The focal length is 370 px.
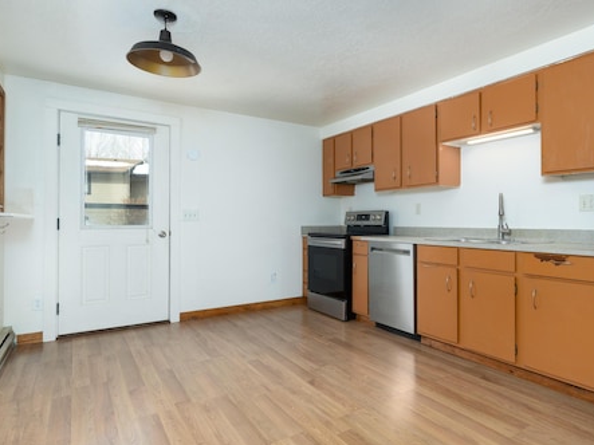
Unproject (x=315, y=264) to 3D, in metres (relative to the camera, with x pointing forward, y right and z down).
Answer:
(4.52, 0.25, 0.52)

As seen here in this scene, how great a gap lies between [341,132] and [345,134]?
0.24 m

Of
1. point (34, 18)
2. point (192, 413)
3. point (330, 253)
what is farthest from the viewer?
point (330, 253)

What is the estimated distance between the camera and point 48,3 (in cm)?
246

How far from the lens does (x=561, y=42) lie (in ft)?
8.20

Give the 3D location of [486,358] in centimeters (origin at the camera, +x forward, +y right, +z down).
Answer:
(263, 143, 102)

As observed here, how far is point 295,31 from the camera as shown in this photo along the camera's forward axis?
2625mm

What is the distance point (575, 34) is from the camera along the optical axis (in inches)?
95.2

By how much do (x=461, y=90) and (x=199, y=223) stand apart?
118 inches

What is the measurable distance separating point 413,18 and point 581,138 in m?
1.33

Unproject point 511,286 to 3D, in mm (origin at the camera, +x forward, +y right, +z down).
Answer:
(2408, 1475, 437)

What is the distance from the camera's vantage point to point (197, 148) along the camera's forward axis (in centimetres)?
436

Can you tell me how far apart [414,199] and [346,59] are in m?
1.66

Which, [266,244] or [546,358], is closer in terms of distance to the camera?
[546,358]

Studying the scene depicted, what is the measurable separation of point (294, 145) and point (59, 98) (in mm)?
2461

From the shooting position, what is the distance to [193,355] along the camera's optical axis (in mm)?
3053

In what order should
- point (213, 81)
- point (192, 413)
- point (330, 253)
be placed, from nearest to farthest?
1. point (192, 413)
2. point (213, 81)
3. point (330, 253)

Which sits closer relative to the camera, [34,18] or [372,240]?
[34,18]

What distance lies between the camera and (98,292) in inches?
152

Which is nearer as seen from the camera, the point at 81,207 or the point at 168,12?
the point at 168,12

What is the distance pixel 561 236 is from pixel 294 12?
242 centimetres

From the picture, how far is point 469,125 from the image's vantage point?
3016 mm

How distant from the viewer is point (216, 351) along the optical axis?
10.3ft
